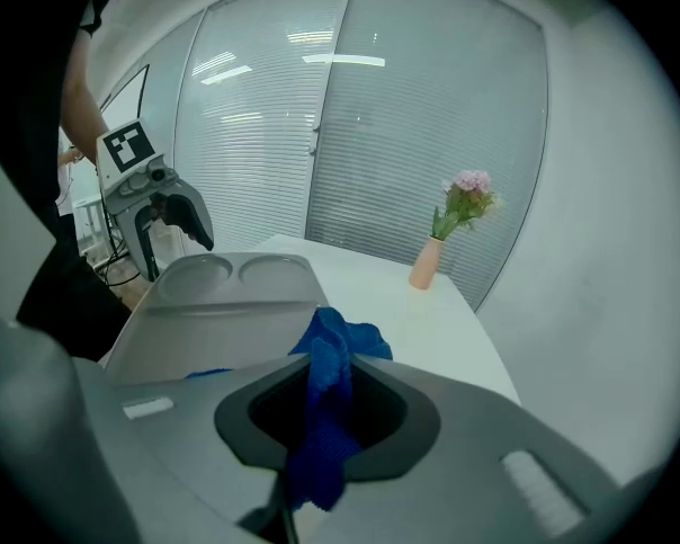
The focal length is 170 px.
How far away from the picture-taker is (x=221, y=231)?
3.034 feet

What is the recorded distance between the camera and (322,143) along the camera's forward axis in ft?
2.11

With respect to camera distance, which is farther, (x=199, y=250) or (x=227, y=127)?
(x=199, y=250)

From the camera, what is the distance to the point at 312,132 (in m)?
0.62

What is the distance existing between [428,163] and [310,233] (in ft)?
2.09

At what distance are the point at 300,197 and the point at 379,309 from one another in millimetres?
677

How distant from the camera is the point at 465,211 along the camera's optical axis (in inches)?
13.04

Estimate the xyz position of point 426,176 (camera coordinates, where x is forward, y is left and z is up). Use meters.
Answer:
(0.625, -0.369, 0.407)

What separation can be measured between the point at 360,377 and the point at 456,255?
0.89m

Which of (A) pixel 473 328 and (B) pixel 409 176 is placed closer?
(A) pixel 473 328

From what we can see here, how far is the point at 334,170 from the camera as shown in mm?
690

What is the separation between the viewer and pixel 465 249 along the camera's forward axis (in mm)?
725

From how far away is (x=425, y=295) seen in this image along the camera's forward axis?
1.245ft

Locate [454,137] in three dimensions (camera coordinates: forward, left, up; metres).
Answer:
(0.520, -0.480, 0.558)

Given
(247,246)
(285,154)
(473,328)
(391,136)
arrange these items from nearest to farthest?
1. (473,328)
2. (391,136)
3. (285,154)
4. (247,246)

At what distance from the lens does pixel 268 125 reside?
24.45 inches

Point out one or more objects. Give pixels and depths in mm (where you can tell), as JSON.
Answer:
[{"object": "blue cloth", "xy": [338, 346], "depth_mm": 101}, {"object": "box", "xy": [220, 299]}, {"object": "small pink vase", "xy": [429, 264], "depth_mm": 389}, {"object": "white table", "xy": [422, 326], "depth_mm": 284}]

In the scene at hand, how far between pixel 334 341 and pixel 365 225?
28.90 inches
